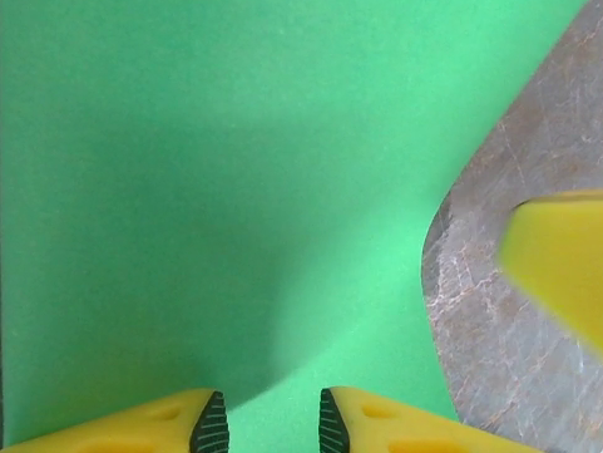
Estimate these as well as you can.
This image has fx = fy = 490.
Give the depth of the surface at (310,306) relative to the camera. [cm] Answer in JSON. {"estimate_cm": 10.2}
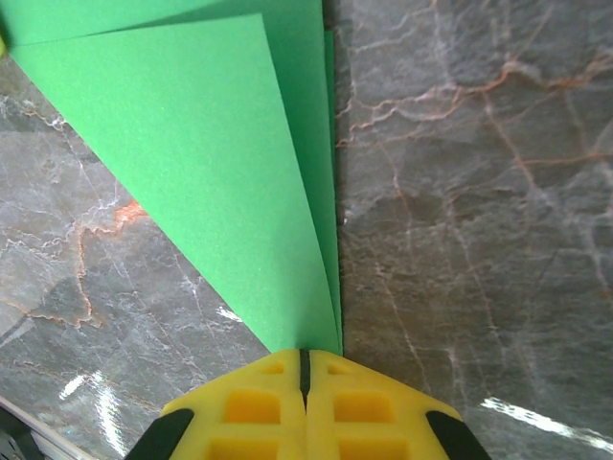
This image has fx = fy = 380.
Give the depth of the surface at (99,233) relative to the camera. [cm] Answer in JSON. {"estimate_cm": 11.4}
